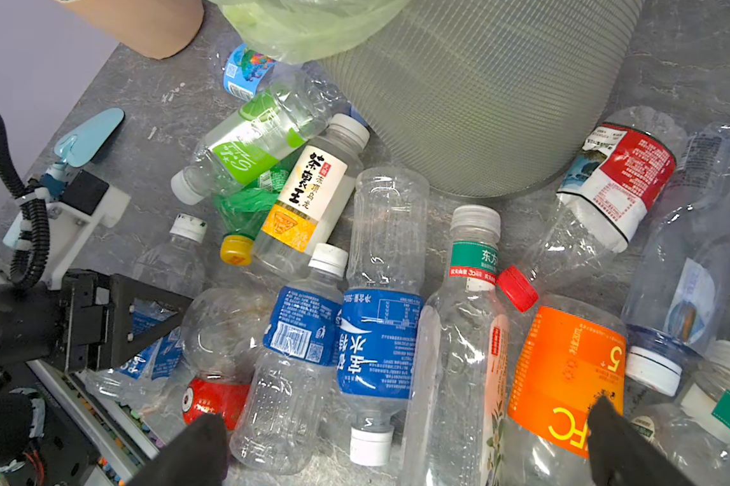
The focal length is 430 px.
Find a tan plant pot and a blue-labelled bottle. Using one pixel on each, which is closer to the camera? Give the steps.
Tan plant pot: pixel (152, 20), depth ≈ 52.3 cm
Blue-labelled bottle: pixel (381, 311), depth ≈ 31.8 cm
Depths: 31.8 < 52.3
Answer: blue-labelled bottle
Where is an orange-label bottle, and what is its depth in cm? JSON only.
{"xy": [572, 361], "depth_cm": 28.0}
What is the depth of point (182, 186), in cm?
40.7
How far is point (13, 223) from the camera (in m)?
0.524
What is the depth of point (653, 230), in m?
0.310
